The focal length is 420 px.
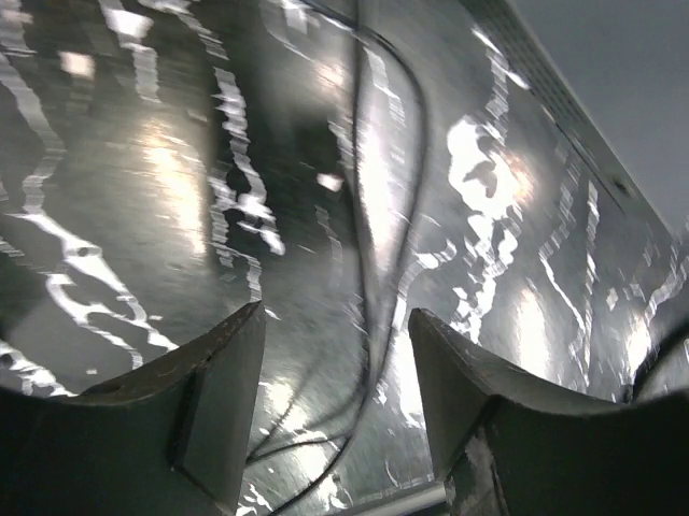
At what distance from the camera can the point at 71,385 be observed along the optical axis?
0.182 m

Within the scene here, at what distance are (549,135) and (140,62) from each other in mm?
156

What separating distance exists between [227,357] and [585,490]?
0.074 metres

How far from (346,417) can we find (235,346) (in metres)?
0.134

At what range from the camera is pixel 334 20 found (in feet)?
0.459

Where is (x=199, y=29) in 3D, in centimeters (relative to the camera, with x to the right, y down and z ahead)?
(-4.7, -7.5, 13.4)

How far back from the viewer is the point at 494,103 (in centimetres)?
16.2

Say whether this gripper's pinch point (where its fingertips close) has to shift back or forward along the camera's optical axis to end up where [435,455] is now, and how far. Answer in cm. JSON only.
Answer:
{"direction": "back", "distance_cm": 3.4}

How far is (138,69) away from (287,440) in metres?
0.182

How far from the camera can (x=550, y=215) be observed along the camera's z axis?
0.620ft

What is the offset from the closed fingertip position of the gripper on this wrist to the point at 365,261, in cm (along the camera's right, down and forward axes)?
(1.0, -1.9, 3.3)

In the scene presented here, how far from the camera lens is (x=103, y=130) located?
141 mm

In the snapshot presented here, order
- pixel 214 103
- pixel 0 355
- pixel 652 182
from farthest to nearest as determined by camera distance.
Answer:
1. pixel 652 182
2. pixel 0 355
3. pixel 214 103

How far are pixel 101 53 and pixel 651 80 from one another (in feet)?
0.677

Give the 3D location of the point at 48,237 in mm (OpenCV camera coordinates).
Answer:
(-110, -9, 153)

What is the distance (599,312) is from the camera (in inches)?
8.71

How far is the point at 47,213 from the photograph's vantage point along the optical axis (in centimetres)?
15.0

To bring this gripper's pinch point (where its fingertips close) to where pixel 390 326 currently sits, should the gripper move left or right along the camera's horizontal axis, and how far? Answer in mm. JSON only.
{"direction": "right", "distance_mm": 23}

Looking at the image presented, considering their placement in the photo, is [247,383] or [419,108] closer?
[247,383]

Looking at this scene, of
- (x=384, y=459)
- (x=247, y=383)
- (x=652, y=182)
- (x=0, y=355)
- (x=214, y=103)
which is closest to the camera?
(x=247, y=383)

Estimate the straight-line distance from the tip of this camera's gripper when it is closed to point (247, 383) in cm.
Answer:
4.3

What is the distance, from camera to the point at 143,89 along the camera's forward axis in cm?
13.8

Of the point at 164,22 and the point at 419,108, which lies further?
the point at 419,108

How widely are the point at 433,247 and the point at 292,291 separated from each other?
65 mm

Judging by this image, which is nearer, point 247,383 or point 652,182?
point 247,383

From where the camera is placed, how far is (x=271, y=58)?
14.1 cm

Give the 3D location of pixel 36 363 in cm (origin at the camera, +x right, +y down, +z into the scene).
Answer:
(-13.0, 4.3, 17.4)
